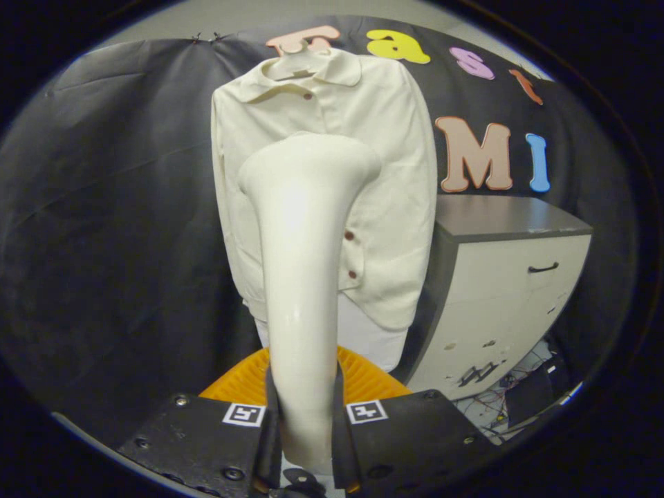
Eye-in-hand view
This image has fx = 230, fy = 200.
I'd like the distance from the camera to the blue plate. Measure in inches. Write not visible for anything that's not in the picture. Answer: not visible
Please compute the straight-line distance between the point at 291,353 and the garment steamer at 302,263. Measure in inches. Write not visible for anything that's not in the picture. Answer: 1.8 inches
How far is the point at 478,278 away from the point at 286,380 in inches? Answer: 15.6 inches
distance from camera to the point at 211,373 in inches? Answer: 20.9 inches
